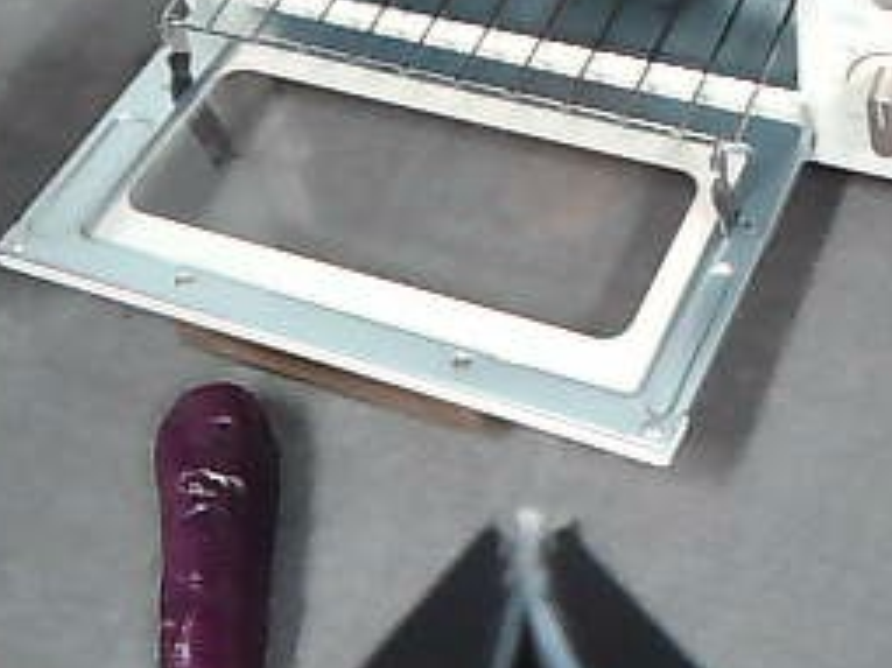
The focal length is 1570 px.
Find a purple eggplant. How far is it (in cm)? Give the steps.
Position in the image: (211, 452)
Opposite edges: (162, 610), (267, 610)
Apparent size = 267 - 162 = 105 px
Actual size: about 3.6 cm
Distance = focal length * actual size / apparent size = 1570 * 3.6 / 105 = 53.8 cm
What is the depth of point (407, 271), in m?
0.661
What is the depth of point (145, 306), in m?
0.611
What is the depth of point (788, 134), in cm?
61.9
